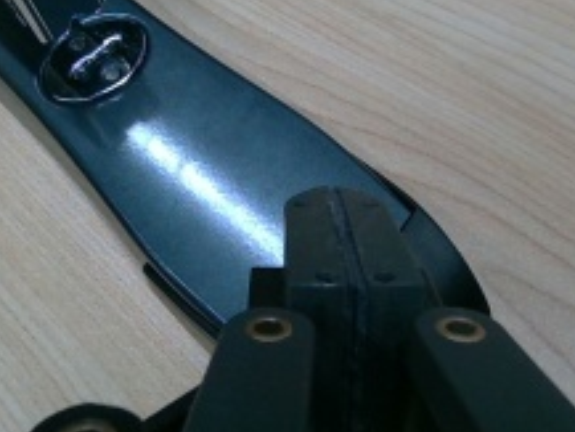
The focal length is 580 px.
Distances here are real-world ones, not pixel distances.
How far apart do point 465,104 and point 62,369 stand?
0.374 feet

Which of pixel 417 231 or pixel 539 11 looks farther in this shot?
pixel 539 11

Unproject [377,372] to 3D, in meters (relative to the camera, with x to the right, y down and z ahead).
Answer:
(0.012, 0.020, 0.076)

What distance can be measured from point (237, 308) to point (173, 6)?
10.2cm

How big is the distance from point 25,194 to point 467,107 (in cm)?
11.4

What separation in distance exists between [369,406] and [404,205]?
0.036 metres

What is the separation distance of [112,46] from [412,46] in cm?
7.8

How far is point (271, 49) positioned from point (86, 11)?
51mm

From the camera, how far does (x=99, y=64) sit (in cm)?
13.6

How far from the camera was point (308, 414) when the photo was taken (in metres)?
0.060

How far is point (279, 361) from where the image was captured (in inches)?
2.51

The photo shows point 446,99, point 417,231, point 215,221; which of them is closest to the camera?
point 417,231

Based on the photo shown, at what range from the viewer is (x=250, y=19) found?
0.534 ft

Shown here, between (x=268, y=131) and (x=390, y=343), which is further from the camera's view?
(x=268, y=131)

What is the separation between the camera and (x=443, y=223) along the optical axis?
0.133 m

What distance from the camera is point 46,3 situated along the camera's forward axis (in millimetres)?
119

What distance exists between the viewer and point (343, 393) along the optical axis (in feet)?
0.253

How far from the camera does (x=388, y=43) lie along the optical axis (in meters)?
0.155

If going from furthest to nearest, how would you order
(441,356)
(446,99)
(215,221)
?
(446,99), (215,221), (441,356)

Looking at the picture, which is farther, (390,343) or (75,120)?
(75,120)

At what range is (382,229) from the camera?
8.8 centimetres

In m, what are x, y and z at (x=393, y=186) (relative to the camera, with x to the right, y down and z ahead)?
(0.019, -0.005, 0.102)

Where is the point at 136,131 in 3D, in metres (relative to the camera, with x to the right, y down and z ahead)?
(-0.034, -0.019, 0.130)
